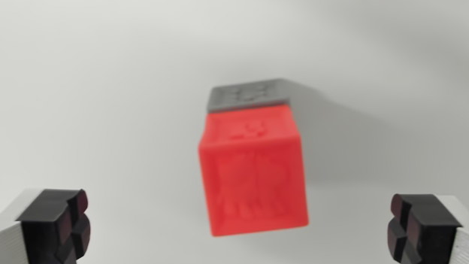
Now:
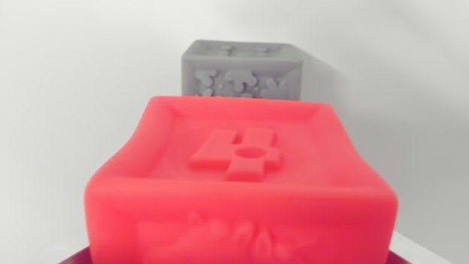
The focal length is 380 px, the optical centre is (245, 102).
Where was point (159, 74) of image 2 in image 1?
[189, 116]
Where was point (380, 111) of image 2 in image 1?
[359, 115]
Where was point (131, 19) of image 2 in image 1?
[162, 81]
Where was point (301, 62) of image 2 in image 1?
[288, 98]
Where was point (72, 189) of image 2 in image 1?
[139, 212]
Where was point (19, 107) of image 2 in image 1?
[92, 158]
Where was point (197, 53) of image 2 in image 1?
[215, 102]
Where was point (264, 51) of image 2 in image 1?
[263, 89]
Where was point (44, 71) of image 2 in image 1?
[106, 129]
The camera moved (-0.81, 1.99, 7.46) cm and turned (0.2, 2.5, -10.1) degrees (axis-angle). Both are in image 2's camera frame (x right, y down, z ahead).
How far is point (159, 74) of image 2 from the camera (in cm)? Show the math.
Same point in image 1: (189, 116)
Lens distortion: small
With the camera's turn undone = (189, 116) rotated by (-0.2, -2.5, 10.1) degrees = (170, 106)
Shift in y = 106 − 74 = 32 px
Pixels from centre = 106 − 102 = 4 px
Depth = (focal length × move down − pixels from centre × move ahead) ÷ shift = (380 × 1.99 − 4 × 7.46) ÷ 32 = (756.2 − 29.84) ÷ 32 = 726.36 ÷ 32 = 22.7 cm
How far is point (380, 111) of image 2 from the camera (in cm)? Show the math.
Same point in image 1: (359, 115)
Lens distortion: small
With the camera's turn undone = (359, 115) rotated by (-0.2, -2.5, 10.1) degrees = (337, 134)
Shift in x = 337 − 380 = -43 px
Pixels from centre = 337 − 245 = 92 px
Depth = (focal length × move right − pixels from centre × move ahead) ÷ shift = (380 × (-0.81) − 92 × 7.46) ÷ (-43) = (-307.8 − 686.32) ÷ (-43) = -994.12 ÷ (-43) = 23.1 cm
